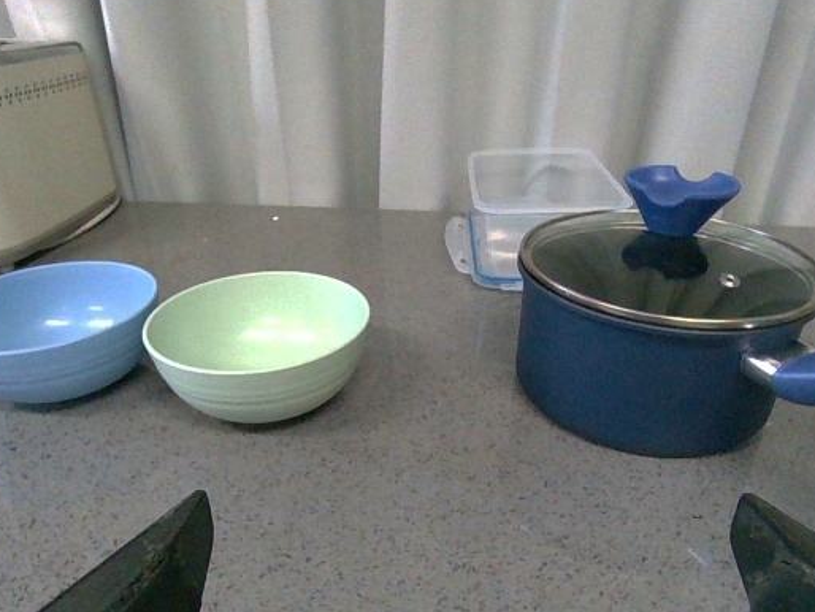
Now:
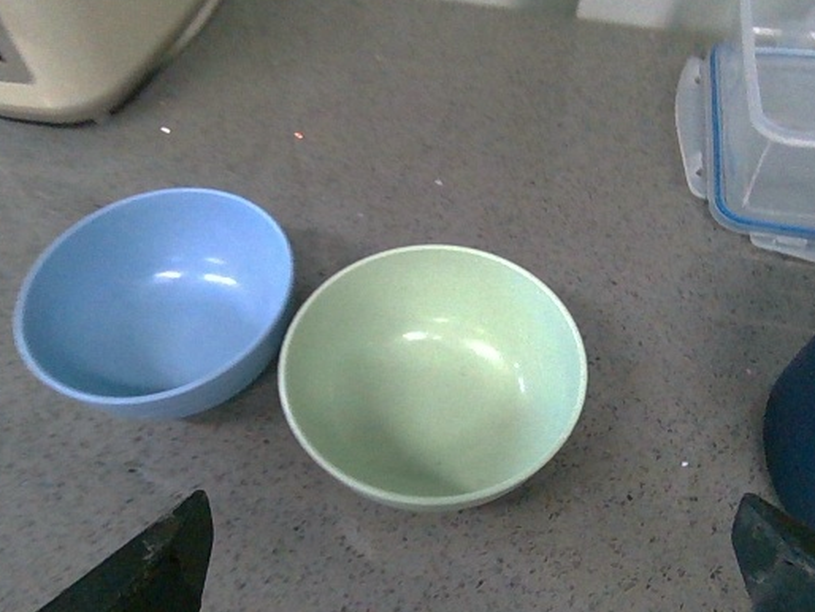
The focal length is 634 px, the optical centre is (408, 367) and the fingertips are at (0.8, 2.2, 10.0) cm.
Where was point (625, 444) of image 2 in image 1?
[419, 391]
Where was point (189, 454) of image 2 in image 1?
[61, 432]
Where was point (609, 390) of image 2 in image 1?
[406, 367]
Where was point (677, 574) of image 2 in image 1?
[462, 450]
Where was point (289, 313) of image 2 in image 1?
[152, 307]
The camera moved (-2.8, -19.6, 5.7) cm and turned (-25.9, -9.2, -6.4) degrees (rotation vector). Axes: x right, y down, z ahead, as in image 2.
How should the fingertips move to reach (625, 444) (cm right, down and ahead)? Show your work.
In image 1: (419, 391)
Lens distortion: small
With the camera's turn undone = (419, 391) rotated by (25.9, 9.2, 6.4) degrees = (544, 94)
Disparity in y = 94 - 444 = -350 px
Pixels from centre = 94 - 367 = -273 px
Depth = (focal length * move down - pixels from centre * move ahead) / disparity = (634 * (-19.6) - (-273) * 5.7) / (-350) = (-12426.4 - (-1556.1)) / (-350) = -10870.3 / (-350) = 31.1 cm
Right of the camera = (x - centre x) * depth / focal length = (625 - 408) * 31.1 / 634 = 10.6 cm
Down from the camera = (y - centre y) * depth / focal length = (444 - 367) * 31.1 / 634 = 3.8 cm
From the fingertips = (right, down, depth) - fingertips = (10.6, 3.8, 31.1) - (0.8, 2.2, 10.0) = (9.8, 1.6, 21.1) cm
If I closed now, would that point be between the fingertips? no
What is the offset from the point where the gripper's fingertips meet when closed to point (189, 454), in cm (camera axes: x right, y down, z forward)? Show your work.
In image 1: (61, 432)
Lens distortion: small
With the camera's turn undone = (61, 432) rotated by (25.9, 9.2, 6.4) degrees = (177, 107)
Disparity in y = 107 - 454 = -347 px
Pixels from centre = 107 - 367 = -260 px
Depth = (focal length * move down - pixels from centre * move ahead) / disparity = (634 * (-19.6) - (-260) * 5.7) / (-347) = (-12426.4 - (-1482)) / (-347) = -10944.4 / (-347) = 31.5 cm
Right of the camera = (x - centre x) * depth / focal length = (189 - 408) * 31.5 / 634 = -10.9 cm
Down from the camera = (y - centre y) * depth / focal length = (454 - 367) * 31.5 / 634 = 4.3 cm
From the fingertips = (right, down, depth) - fingertips = (-10.9, 4.3, 31.5) - (0.8, 2.2, 10.0) = (-11.7, 2.1, 21.5) cm
If I closed now, would that point be between the fingertips? no
